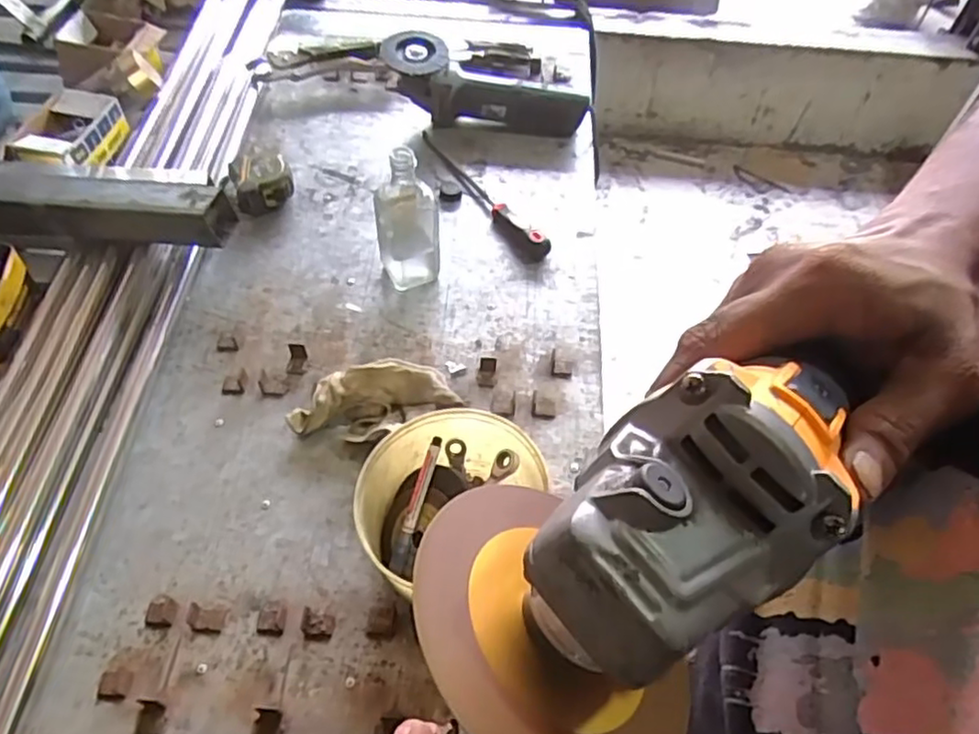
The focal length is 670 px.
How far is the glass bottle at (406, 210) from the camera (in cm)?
78.7
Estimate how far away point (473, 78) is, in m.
0.945
